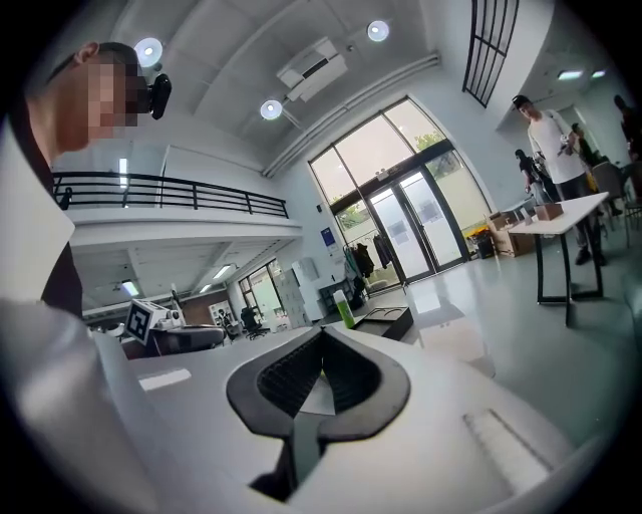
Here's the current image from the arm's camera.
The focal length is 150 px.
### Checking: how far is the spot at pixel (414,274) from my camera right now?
About 327.7 centimetres.

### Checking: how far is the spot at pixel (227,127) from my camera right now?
About 319.9 centimetres.

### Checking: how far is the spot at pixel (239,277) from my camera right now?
About 593.9 centimetres.

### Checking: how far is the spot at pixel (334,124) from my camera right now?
About 356.7 centimetres.

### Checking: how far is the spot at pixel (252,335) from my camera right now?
About 493.6 centimetres.

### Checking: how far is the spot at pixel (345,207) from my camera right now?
About 394.6 centimetres.

